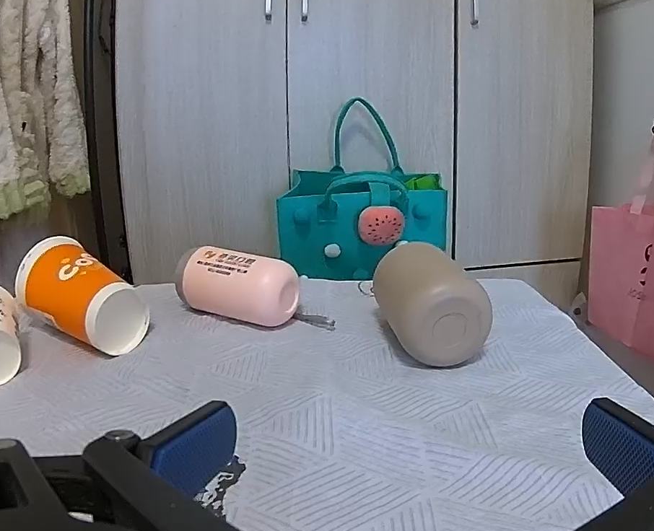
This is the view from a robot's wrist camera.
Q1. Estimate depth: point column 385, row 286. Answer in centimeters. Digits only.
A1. 44.6

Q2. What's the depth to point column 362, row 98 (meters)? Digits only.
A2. 1.074

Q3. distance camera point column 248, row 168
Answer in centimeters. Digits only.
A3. 109.0

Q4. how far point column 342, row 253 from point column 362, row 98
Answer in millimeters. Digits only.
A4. 346

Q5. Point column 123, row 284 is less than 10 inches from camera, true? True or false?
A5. False.

